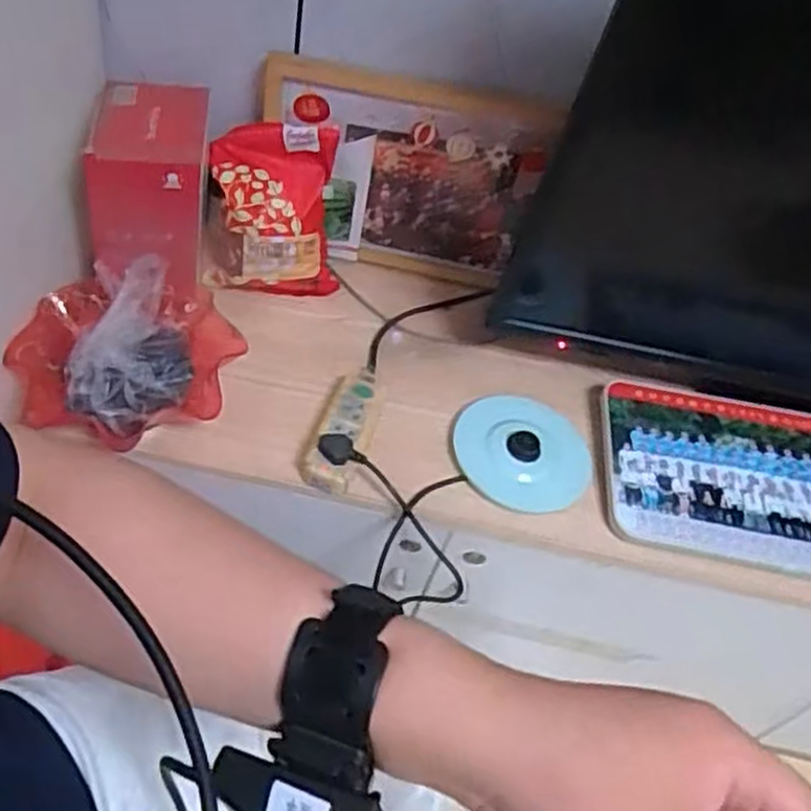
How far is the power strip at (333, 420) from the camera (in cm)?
89.4
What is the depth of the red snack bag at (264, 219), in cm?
102.1
